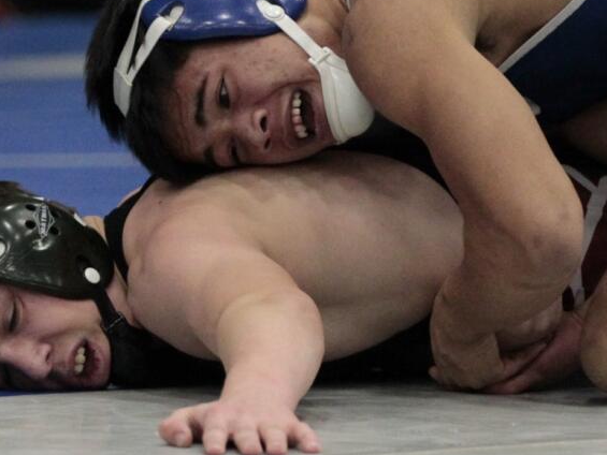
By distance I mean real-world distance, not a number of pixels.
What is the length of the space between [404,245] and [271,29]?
28 centimetres

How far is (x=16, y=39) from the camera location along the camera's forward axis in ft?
56.7

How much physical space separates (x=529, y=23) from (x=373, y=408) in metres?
0.49

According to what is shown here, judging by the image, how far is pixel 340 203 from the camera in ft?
16.4

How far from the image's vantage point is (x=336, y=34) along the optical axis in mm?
5049

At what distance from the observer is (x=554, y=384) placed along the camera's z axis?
16.9 feet

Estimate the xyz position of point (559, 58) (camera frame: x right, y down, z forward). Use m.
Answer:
(0.29, -0.19, 4.99)

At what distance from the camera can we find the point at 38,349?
16.3 feet

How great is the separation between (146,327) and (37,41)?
12.2m

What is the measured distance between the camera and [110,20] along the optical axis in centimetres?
517

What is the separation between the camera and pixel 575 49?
498 cm

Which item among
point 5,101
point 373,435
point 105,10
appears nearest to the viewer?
point 373,435

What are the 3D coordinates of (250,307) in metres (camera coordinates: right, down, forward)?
(-0.05, 0.08, 4.46)

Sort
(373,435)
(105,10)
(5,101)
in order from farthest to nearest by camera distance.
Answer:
1. (5,101)
2. (105,10)
3. (373,435)

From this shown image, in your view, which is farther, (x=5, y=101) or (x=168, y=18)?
(x=5, y=101)

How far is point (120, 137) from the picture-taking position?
5.24 meters

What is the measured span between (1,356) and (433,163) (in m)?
0.58

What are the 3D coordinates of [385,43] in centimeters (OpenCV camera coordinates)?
(8, -19, 453)

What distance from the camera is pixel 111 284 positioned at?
16.6 ft

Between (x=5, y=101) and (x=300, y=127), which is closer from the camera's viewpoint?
(x=300, y=127)

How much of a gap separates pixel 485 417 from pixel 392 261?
17.1 inches

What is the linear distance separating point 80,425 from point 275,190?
23.1 inches

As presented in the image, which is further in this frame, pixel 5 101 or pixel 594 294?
pixel 5 101
